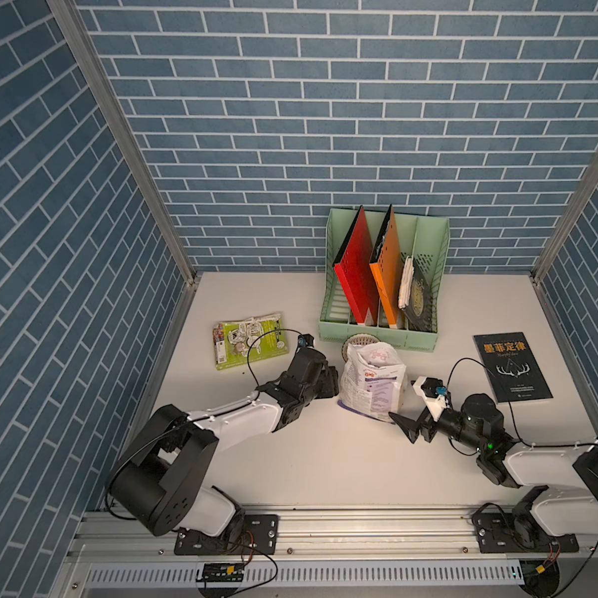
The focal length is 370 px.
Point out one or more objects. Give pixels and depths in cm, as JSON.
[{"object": "red folder", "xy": [356, 273], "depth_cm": 86.4}, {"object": "black book with antlers", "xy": [514, 374], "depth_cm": 98.5}, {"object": "mint green file organizer", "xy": [426, 236], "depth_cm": 105.0}, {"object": "orange folder", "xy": [388, 271], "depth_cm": 93.5}, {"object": "dark patterned book in organizer", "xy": [420, 315], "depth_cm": 99.5}, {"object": "small black electronics board", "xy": [228, 571], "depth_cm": 72.8}]
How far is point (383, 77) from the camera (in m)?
0.806
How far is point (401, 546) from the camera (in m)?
0.746
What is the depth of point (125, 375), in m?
0.918
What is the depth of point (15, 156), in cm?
60.8
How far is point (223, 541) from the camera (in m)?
0.655
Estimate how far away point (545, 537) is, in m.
0.639
